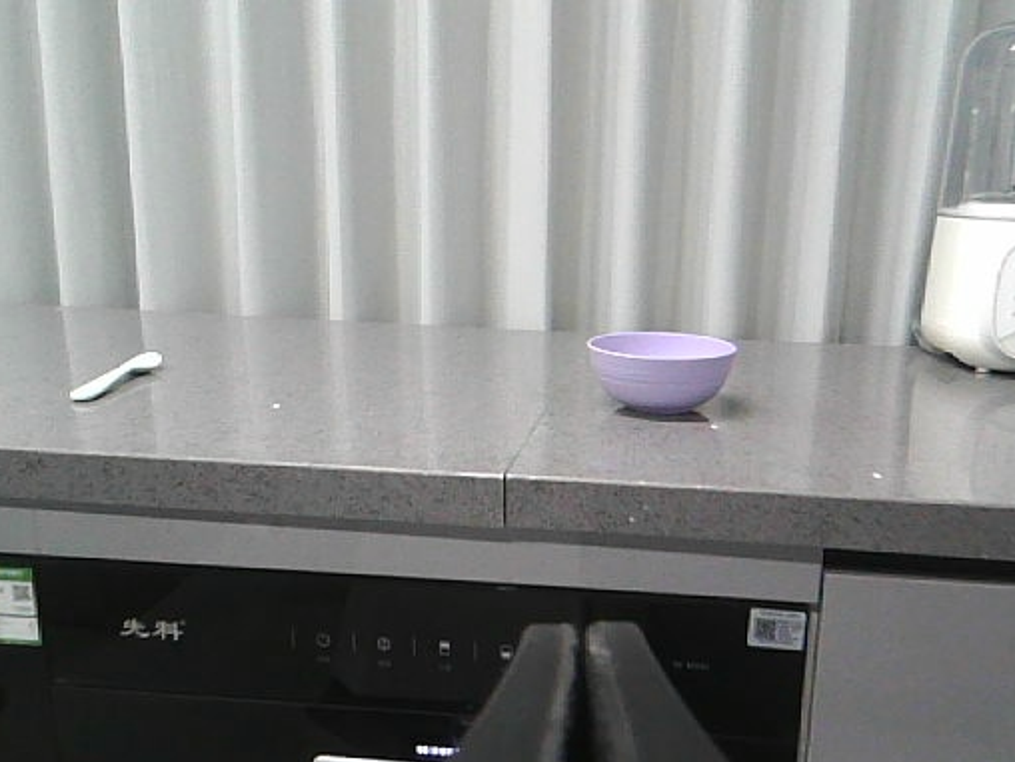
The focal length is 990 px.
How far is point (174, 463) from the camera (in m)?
0.72
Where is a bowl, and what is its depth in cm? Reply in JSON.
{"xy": [654, 371], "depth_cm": 82.7}
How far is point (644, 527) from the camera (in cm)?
69.2
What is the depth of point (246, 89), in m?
1.27
